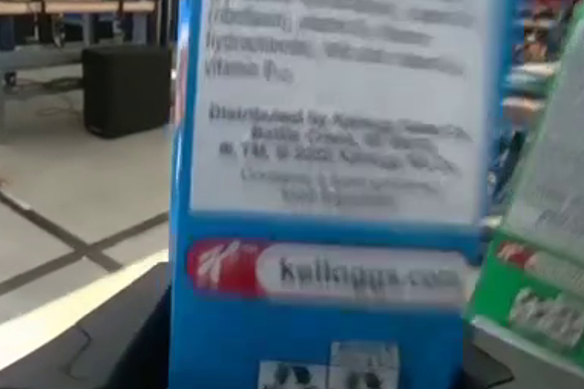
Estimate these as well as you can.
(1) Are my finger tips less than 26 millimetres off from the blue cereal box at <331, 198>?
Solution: nope
